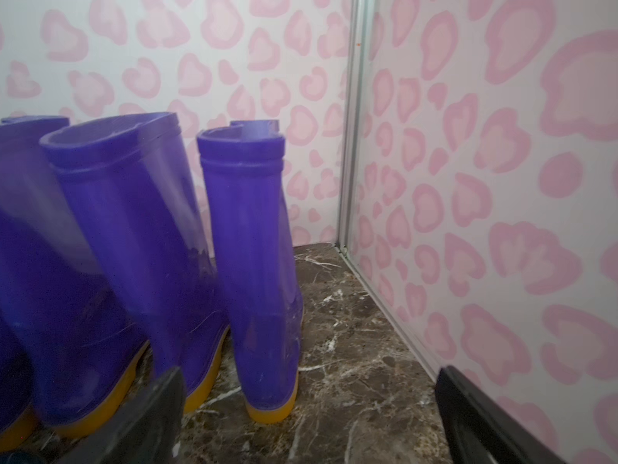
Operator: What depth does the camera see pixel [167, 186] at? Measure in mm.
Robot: approx. 213 mm
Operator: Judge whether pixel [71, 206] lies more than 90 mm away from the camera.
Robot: yes
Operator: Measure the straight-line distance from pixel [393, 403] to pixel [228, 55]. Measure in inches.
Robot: approx. 21.9 in
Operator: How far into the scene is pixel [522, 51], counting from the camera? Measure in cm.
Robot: approx. 25.7 cm
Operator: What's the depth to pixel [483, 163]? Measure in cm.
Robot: approx. 30.8 cm
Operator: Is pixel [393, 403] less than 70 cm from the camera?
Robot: yes
